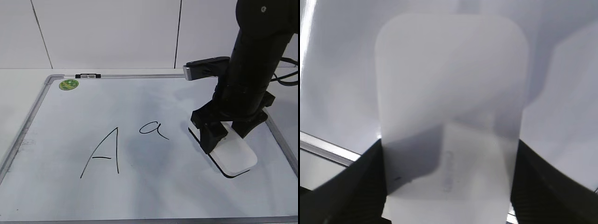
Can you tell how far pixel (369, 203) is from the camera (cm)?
8.8

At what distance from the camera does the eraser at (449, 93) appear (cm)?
9.4

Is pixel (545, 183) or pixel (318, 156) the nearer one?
pixel (545, 183)

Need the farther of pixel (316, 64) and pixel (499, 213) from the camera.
pixel (316, 64)

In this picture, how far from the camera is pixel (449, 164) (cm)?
10.6

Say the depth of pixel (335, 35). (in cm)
19.0

